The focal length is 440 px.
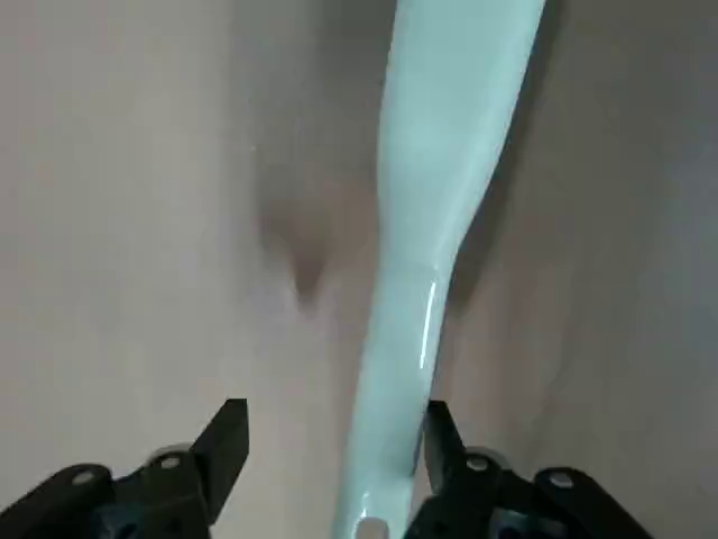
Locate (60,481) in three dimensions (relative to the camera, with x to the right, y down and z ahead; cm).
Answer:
(-6.7, 4.6, 9.6)

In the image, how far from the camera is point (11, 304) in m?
0.212

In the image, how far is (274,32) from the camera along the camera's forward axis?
0.531ft

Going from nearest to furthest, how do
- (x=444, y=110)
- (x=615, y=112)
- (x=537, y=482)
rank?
(x=537, y=482) → (x=444, y=110) → (x=615, y=112)

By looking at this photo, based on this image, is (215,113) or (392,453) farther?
(215,113)

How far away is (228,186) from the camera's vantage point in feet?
0.603

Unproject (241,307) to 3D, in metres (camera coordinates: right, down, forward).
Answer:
(-0.056, 0.015, 0.203)

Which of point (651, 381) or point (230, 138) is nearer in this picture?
point (230, 138)

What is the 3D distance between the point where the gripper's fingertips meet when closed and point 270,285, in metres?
0.071

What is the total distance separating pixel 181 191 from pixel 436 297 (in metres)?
0.121

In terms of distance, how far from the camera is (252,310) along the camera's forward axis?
0.203 meters

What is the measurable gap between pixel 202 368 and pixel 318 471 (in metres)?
0.082

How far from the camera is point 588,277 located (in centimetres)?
18.6

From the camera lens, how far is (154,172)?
0.605ft

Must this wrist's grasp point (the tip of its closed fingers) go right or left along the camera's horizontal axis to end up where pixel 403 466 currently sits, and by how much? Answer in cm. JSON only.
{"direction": "right", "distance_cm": 2.2}

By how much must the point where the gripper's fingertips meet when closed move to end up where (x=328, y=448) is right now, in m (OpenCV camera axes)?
(-0.009, 0.040, 0.071)

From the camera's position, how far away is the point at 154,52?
168mm

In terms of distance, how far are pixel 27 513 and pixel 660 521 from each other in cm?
27.6

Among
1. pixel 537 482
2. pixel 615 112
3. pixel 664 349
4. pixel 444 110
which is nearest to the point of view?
pixel 537 482

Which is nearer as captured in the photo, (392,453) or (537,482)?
(537,482)

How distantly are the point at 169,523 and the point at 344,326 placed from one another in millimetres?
130

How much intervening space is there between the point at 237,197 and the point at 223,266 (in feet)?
0.108

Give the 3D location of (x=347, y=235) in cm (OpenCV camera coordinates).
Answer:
(-0.6, -1.7, 18.7)

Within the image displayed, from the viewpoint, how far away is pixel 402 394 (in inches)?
5.32

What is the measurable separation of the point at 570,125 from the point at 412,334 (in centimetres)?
10.5

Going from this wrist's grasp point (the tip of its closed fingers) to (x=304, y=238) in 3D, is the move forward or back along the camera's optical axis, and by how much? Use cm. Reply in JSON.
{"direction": "forward", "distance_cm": 3.4}

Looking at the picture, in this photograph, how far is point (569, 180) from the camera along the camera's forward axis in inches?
6.81
